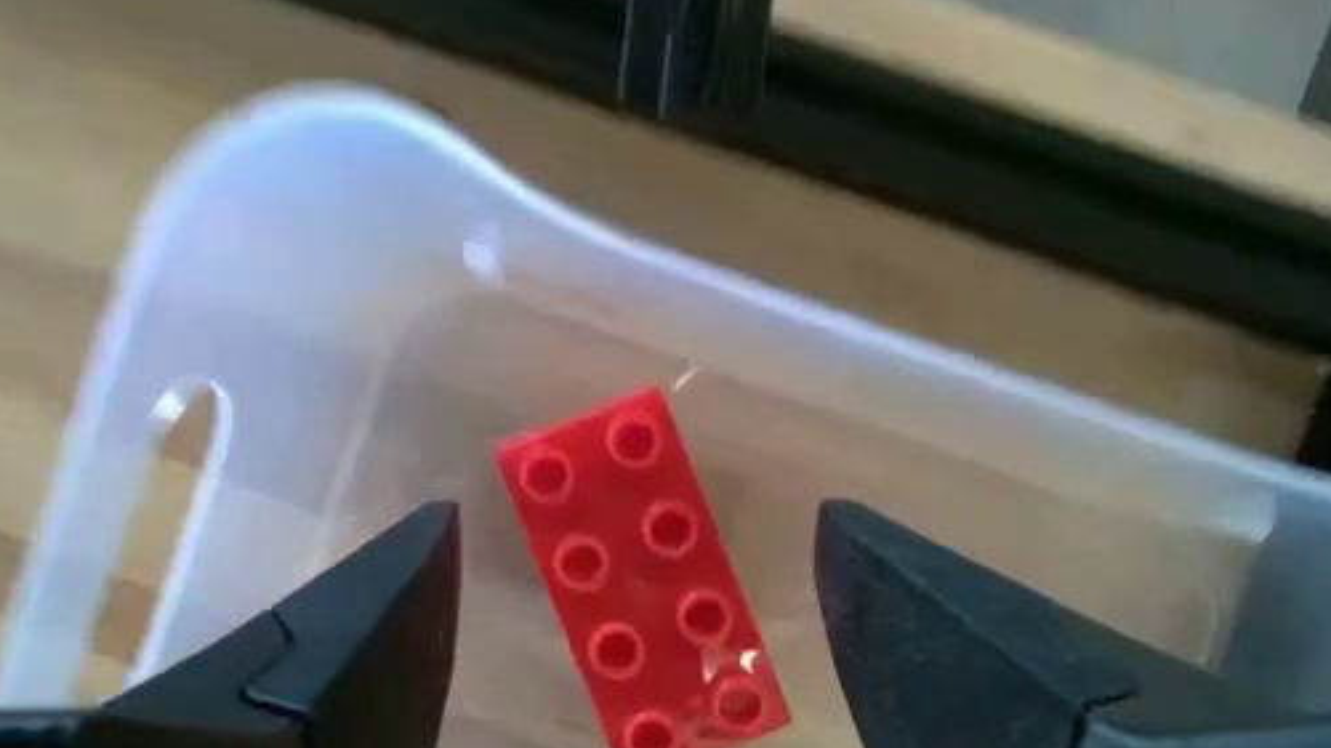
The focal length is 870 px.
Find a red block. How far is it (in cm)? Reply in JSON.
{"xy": [640, 581], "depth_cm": 15.0}
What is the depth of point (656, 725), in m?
0.15
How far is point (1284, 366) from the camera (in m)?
0.17
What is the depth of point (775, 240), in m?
0.17
